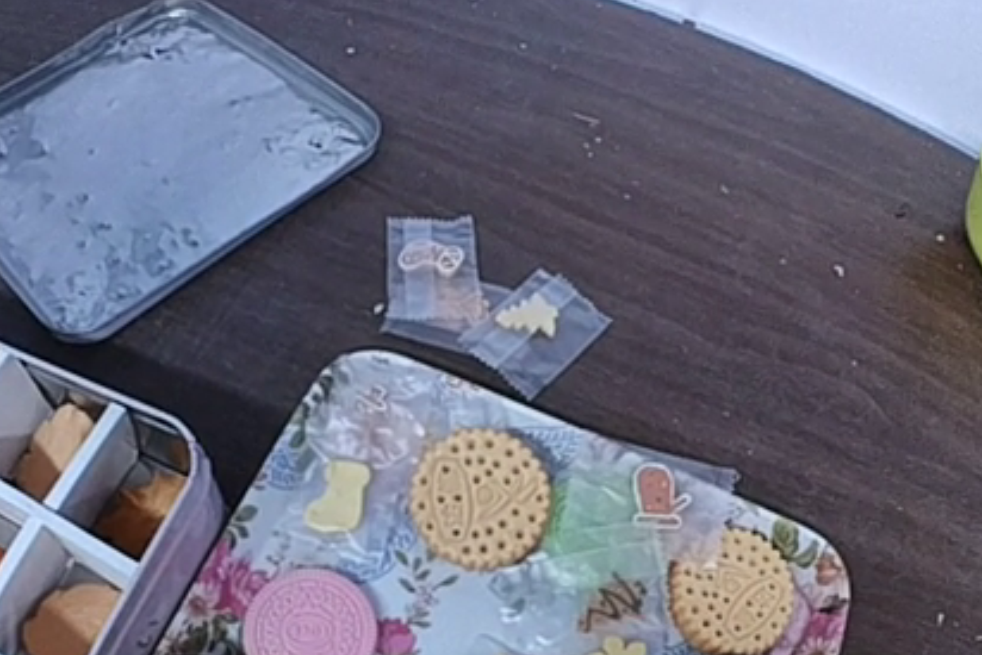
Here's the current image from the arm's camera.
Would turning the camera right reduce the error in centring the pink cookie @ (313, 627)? no
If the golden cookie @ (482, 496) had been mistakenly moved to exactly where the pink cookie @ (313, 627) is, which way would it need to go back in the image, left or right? right
